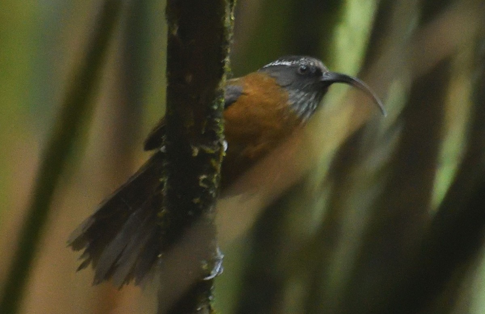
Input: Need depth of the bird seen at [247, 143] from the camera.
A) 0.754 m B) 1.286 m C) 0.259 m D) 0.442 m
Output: D)
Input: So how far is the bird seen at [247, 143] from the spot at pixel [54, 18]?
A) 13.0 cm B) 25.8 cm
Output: A)
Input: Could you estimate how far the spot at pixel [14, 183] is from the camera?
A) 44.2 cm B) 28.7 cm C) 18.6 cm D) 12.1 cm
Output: A)
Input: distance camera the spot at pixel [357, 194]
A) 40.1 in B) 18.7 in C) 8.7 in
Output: B)
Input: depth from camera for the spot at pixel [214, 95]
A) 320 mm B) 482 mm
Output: A)
